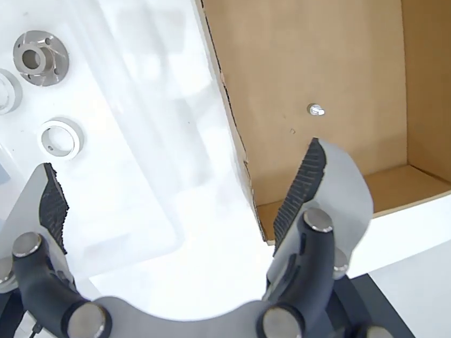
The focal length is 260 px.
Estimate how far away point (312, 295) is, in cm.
6.5
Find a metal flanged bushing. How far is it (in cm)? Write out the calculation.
Pixel: (41, 58)
Endpoints: (40, 30), (40, 86)
Apparent size = 86 − 30 = 56 px
True size ≈ 5.5 cm
Depth = focal length × true size ÷ apparent size = 260 × 5.5 ÷ 56 = 25.5 cm
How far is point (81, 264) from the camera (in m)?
0.27
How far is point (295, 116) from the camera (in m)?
0.29
